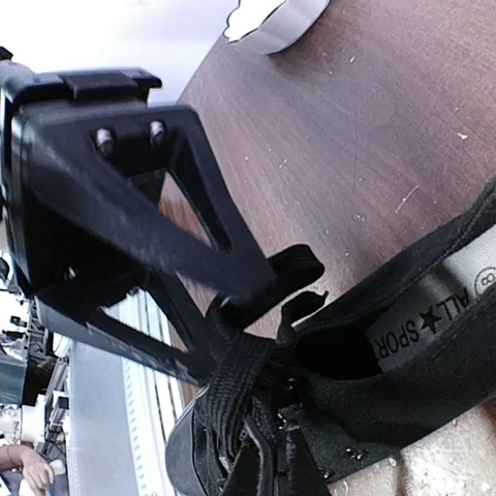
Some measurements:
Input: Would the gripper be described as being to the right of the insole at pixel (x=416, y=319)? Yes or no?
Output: no
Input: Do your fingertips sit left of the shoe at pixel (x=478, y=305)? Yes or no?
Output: yes
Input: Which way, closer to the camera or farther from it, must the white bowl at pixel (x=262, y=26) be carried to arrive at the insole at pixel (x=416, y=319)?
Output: closer
